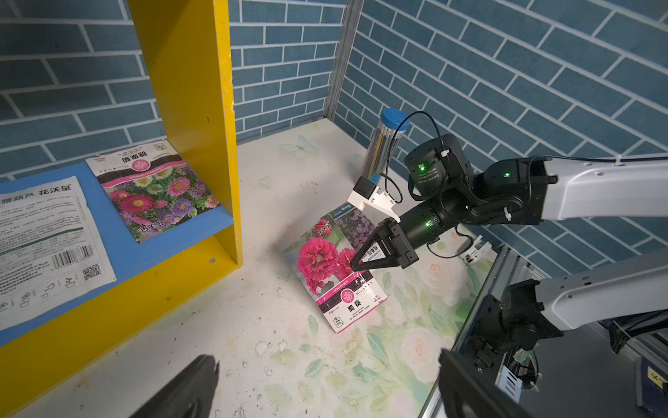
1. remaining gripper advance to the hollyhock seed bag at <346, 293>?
0.244 metres
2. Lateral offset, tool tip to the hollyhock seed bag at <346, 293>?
0.035 metres to the right
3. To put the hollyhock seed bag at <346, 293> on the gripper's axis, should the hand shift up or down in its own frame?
down
